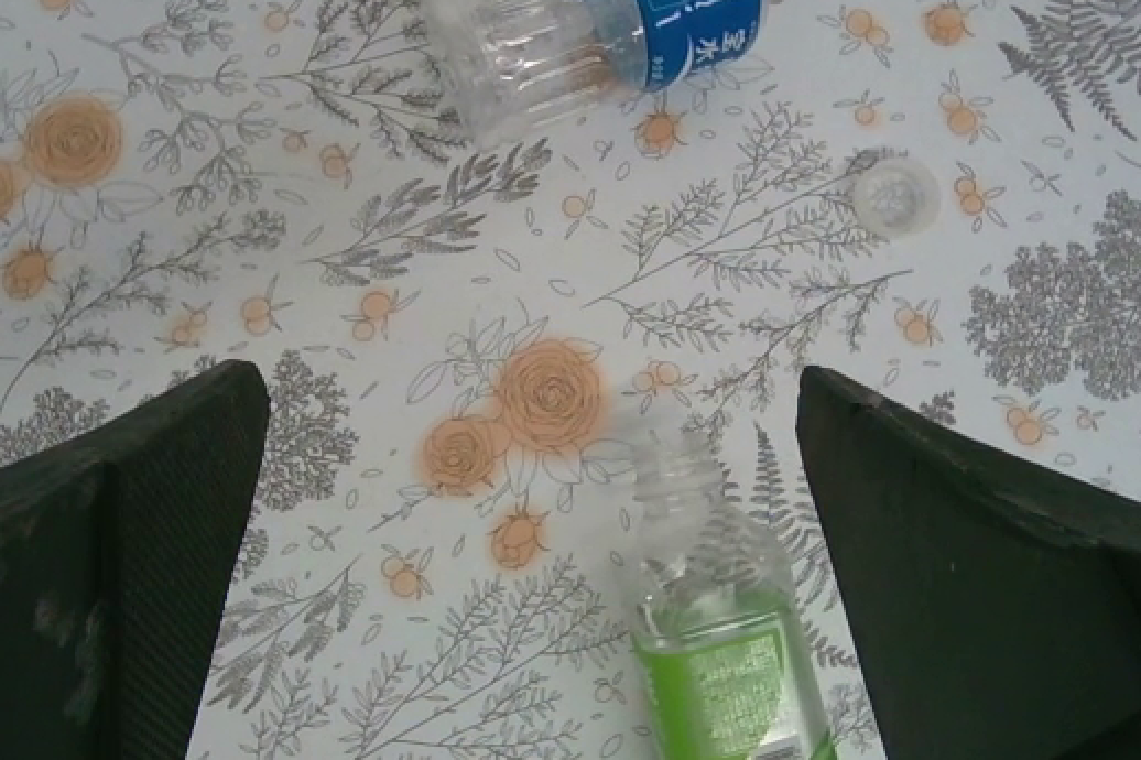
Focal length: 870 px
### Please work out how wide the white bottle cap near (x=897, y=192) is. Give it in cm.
approx. 3.9 cm

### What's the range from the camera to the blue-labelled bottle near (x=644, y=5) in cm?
approx. 31.1 cm

